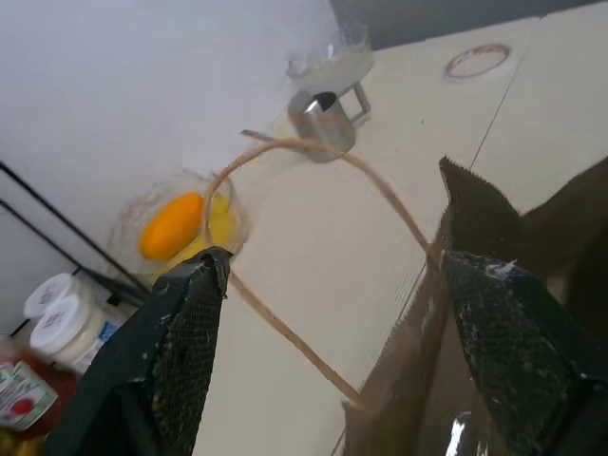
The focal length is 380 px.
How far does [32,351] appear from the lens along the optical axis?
36.3cm

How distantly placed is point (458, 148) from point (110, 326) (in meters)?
0.423

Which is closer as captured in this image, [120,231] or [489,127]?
[489,127]

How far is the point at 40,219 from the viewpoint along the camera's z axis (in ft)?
1.535

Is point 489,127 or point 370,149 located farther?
point 370,149

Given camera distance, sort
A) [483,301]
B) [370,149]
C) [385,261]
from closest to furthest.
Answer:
[483,301]
[385,261]
[370,149]

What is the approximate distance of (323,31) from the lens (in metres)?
0.803

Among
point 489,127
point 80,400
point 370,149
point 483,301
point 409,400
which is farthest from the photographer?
point 370,149

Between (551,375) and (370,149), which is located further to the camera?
(370,149)

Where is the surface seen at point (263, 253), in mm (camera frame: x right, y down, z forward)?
(-51, 26, 464)

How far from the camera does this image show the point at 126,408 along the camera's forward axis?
0.058m

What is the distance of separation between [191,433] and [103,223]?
1.705 ft

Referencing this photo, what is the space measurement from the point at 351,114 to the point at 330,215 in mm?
231

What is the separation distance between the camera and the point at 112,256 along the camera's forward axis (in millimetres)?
504

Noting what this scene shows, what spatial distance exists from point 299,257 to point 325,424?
187 mm

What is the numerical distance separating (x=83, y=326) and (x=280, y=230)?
236mm

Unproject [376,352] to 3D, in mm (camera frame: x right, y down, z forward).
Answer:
(56, 97, 304)

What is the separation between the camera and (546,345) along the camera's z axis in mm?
63

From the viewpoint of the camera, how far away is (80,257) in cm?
50.4

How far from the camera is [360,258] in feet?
1.266

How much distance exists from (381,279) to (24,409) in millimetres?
353

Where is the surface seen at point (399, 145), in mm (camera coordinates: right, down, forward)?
(121, -111, 493)

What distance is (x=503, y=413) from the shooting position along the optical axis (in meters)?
0.076
